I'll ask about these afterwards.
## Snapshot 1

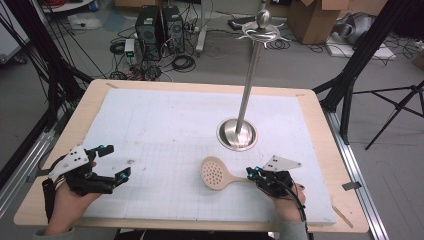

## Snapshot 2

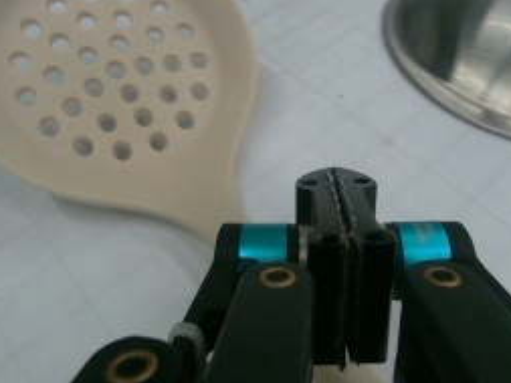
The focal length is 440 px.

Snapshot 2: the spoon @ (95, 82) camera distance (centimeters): 17
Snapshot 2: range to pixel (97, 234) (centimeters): 15
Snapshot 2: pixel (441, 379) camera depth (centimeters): 5
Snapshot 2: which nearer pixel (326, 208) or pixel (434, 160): pixel (326, 208)
